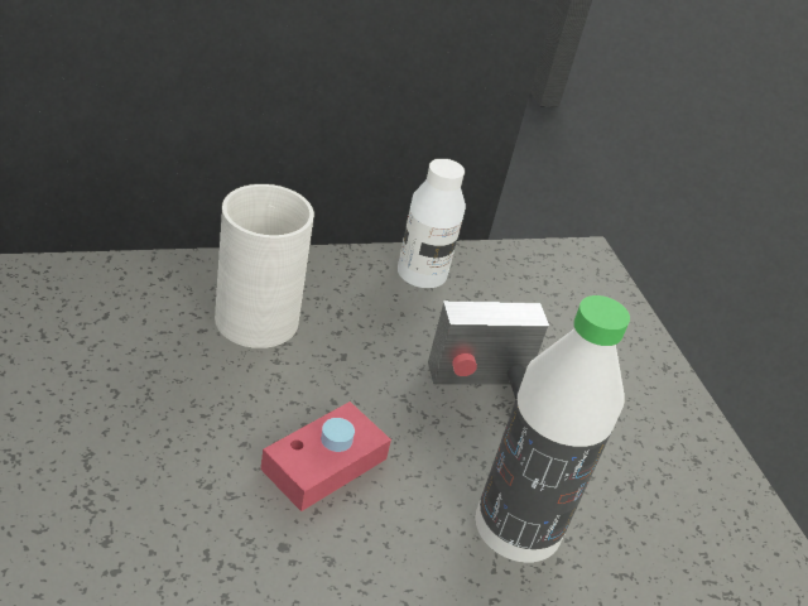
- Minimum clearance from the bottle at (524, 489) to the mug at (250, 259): 8.2 inches
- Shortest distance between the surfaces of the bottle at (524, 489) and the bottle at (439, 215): 9.0 inches
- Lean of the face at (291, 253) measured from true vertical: 0°
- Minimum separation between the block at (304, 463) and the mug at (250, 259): 3.7 inches
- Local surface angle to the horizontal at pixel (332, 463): 1°
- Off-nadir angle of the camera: 51°
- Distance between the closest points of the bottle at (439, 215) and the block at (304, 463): 7.2 inches
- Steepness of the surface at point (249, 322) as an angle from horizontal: 90°
